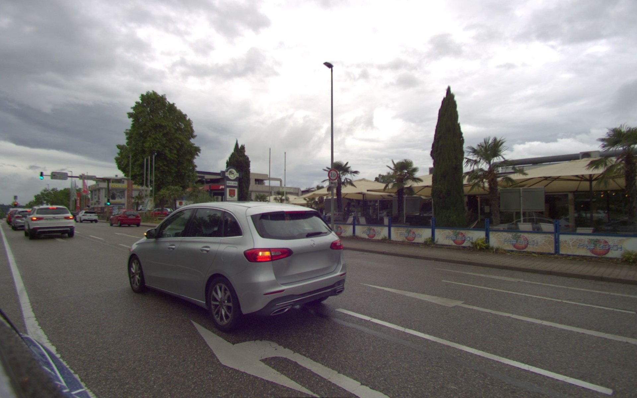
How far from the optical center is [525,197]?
13.0 m

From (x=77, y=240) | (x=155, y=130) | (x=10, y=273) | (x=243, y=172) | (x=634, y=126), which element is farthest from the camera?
(x=155, y=130)

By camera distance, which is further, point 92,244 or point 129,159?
point 129,159

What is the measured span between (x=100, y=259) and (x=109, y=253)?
137 cm

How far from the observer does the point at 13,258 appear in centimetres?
1001

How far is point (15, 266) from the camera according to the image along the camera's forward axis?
8593mm

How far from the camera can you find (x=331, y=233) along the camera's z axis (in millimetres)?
4509

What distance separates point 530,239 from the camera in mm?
10805

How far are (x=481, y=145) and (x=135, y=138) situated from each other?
4641 centimetres

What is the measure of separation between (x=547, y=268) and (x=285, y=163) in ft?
49.4

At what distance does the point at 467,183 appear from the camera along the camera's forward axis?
1511cm

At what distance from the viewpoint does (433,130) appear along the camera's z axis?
48.6ft

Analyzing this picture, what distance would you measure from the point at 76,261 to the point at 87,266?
1118 mm

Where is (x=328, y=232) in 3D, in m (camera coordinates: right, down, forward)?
(0.20, 0.45, 4.46)

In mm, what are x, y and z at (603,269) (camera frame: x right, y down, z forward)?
(7355, 1753, 8387)

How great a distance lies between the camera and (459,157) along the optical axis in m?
14.3

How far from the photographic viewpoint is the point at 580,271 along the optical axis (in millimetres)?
8177

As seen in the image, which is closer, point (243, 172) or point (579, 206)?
point (579, 206)

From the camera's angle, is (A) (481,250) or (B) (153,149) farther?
(B) (153,149)

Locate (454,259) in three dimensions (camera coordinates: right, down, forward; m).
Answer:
(4.32, 1.85, 10.13)

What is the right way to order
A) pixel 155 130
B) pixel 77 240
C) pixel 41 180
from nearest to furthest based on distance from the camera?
pixel 77 240 < pixel 41 180 < pixel 155 130

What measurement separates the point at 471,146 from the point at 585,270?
6.35 m

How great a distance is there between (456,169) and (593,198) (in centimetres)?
1065
